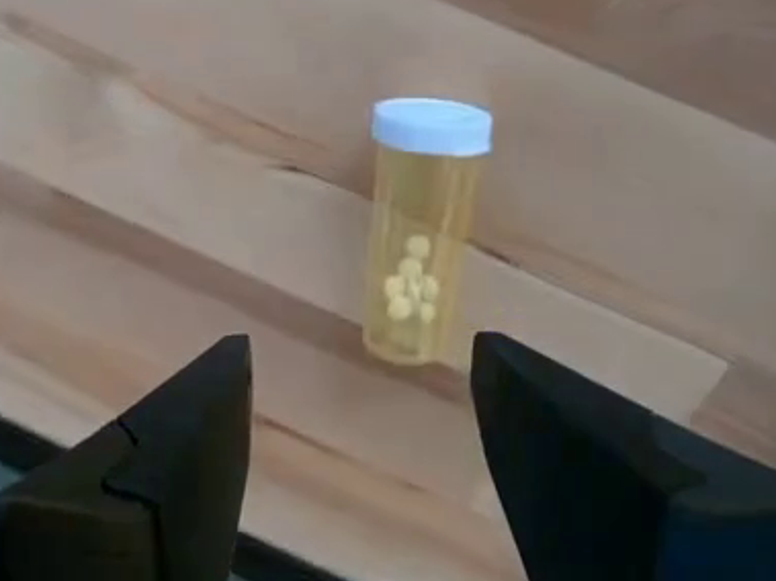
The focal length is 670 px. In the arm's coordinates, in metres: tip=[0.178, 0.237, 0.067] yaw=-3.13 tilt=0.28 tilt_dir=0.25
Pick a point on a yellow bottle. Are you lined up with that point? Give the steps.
Yellow bottle: pixel (430, 131)
Where the gripper would land: (422, 213)
Gap right in the image ≈ 0.000 m
Gap up in the image ≈ 0.023 m
Image right, in the arm's axes = (cos(yaw), sin(yaw)) = (cos(-3.13), sin(-3.13)) = (-1.000, -0.012)
Image up, in the arm's axes = (-sin(yaw), cos(yaw)) = (0.012, -1.000)
Move = gap right · image right + gap up · image up = 0.000 · (-1.000, -0.012) + 0.023 · (0.012, -1.000) = (0.000, -0.023) m
New position = tip + move = (0.178, 0.237) + (0.000, -0.023) = (0.178, 0.214) m
Length of the move = √(0.000² + (-0.023)²) = 0.023 m
Lined up (within 0.02 m)? 0.023 ≥ 0.02, so no
